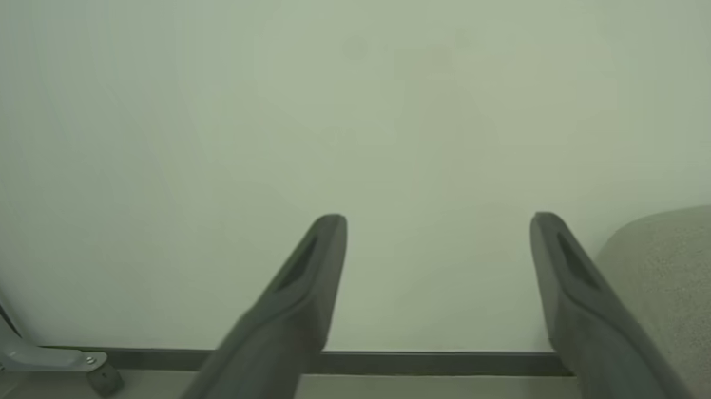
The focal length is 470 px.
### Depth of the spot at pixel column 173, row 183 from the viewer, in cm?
71.6 cm

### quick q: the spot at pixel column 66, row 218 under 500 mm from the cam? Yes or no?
no

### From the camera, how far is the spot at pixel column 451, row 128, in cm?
54.4 cm

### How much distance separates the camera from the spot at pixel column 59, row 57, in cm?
68.0 cm

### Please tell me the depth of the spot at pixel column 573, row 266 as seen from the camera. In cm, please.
8.7 cm

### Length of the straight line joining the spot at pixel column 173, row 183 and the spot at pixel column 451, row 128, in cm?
40.6 cm

